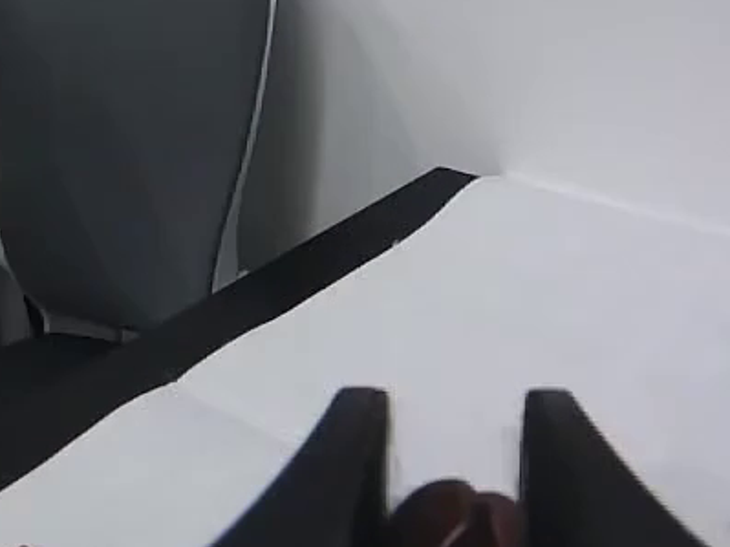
Measured in 3D, the distance from the point at (92, 53) to the point at (377, 275) is 490 mm.
In camera coordinates, the point at (39, 32) has a depth of 1055 mm.
Depth comparison of the point at (370, 268) and the point at (174, 412): the farther is the point at (370, 268).
